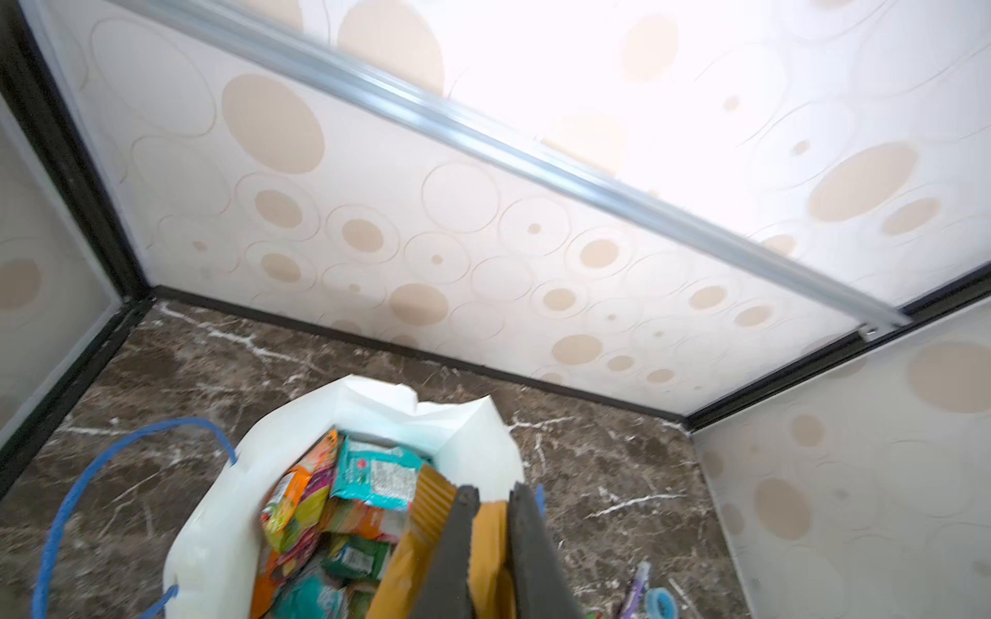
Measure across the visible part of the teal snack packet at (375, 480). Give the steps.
Actual span ≈ 7.6 cm
Opposite edges: (370, 504), (383, 447)
Span in pixels = √((383 - 370)² + (504 - 447)²) = 58 px
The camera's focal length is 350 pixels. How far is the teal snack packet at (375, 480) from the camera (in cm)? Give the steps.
Depth = focal length · actual span / span in pixels = 350 · 7.6 / 58 = 45.9 cm
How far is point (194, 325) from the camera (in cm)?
54.2
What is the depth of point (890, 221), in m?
0.471
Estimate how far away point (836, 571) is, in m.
0.610
